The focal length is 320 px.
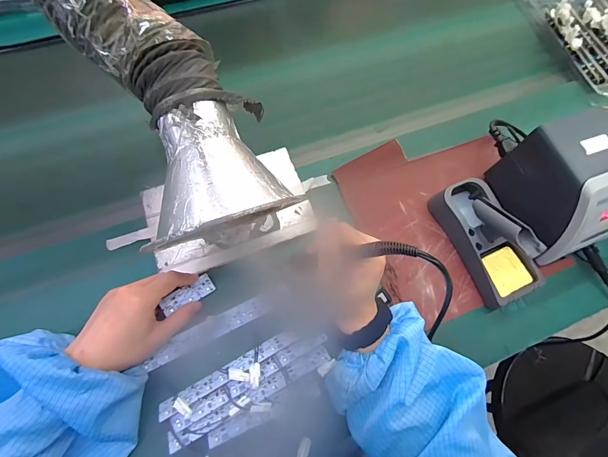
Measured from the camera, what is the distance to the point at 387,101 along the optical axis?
1.836ft

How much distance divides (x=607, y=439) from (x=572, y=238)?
517 mm

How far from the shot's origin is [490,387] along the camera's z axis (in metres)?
0.704

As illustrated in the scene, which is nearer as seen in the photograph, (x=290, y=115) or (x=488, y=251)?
(x=488, y=251)

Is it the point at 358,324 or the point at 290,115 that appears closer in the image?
the point at 358,324

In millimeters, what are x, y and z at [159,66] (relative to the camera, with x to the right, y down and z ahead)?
(-132, -148, 293)

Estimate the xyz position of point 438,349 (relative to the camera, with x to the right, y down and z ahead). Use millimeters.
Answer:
(138, 124, 329)

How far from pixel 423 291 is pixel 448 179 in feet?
0.590

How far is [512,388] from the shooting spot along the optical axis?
26.42 inches

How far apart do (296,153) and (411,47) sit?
0.347 m

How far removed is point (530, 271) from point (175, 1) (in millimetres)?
748

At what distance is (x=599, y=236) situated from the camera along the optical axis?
16.57 inches

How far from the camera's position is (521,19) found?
25.49 inches

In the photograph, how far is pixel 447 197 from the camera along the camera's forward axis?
44.1 centimetres

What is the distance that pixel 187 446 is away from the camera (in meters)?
0.343

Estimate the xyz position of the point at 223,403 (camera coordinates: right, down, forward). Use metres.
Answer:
(-0.090, 0.196, 0.359)

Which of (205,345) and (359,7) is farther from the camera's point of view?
(359,7)

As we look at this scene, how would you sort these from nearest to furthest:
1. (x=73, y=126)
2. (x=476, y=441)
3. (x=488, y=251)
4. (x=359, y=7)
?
(x=476, y=441)
(x=488, y=251)
(x=73, y=126)
(x=359, y=7)

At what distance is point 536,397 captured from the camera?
26.03 inches

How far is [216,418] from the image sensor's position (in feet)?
1.164

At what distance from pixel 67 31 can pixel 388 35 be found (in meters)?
0.551

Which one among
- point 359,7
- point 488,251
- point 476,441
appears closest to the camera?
point 476,441

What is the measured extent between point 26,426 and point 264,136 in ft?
1.383
